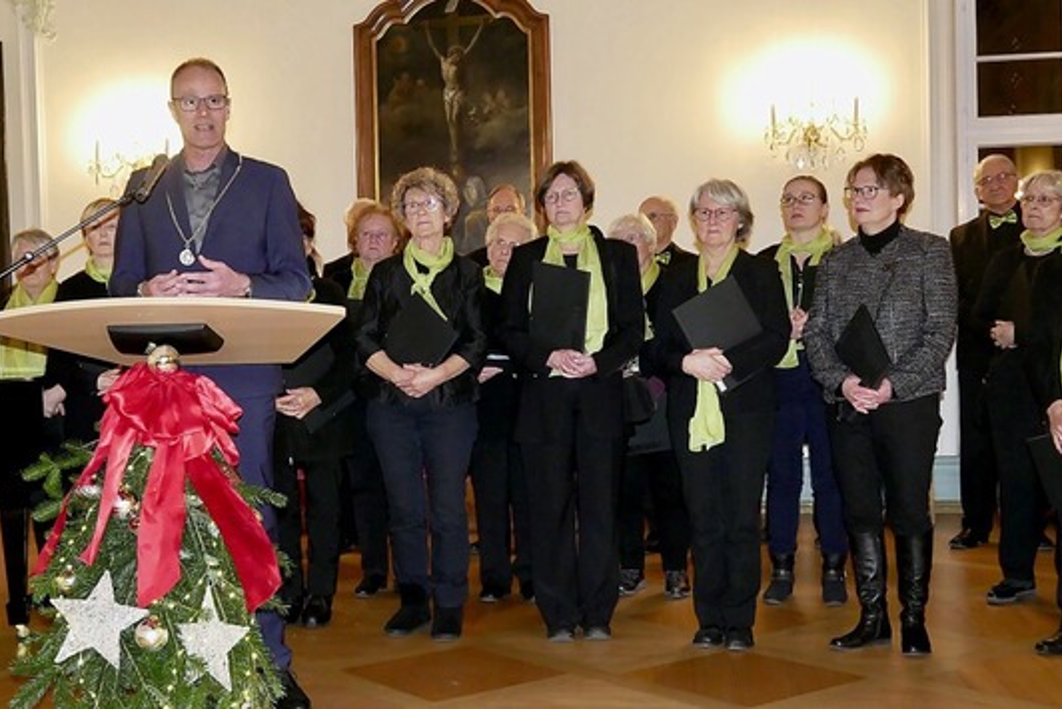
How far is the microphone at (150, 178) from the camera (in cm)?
325.0
